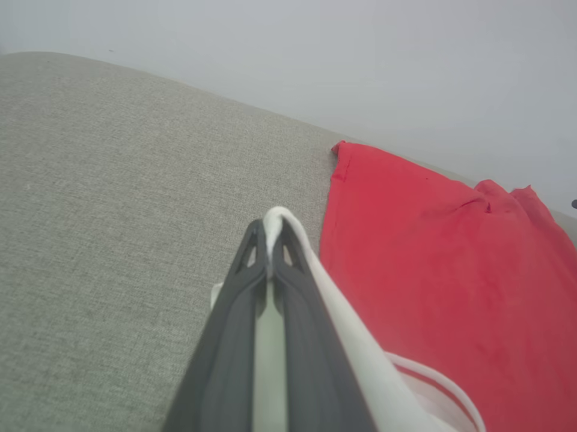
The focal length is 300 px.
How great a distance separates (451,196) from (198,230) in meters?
0.258

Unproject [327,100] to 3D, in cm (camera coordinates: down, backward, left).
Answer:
(-23.1, -57.6, -7.6)

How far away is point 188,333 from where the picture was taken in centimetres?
16.2

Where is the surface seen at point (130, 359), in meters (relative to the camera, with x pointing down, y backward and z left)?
(0.073, -0.146, 0.080)

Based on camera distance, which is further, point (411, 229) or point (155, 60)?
point (155, 60)

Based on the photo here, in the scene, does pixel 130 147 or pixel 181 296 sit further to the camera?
pixel 130 147

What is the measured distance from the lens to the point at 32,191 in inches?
7.44

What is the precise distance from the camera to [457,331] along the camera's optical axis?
0.216 m

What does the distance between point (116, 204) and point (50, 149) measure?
0.082 m

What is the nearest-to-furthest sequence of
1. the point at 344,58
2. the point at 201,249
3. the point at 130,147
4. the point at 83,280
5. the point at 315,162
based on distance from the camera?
the point at 83,280 → the point at 201,249 → the point at 130,147 → the point at 315,162 → the point at 344,58

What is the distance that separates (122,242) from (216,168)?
10.5cm

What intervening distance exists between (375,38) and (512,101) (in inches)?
11.75

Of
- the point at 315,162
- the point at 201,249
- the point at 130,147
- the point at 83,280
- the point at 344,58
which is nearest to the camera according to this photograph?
the point at 83,280

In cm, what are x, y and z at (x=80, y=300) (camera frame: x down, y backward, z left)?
(4.6, -15.5, 11.4)

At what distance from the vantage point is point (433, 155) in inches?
25.23

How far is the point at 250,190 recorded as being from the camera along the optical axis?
25.5 centimetres

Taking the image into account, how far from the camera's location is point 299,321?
66mm

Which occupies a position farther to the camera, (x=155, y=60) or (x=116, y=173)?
(x=155, y=60)

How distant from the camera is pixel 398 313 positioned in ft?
0.692

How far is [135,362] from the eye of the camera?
0.146 metres

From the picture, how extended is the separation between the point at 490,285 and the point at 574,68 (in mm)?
537

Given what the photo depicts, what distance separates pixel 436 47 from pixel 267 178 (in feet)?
1.448

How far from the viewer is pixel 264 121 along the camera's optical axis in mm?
365
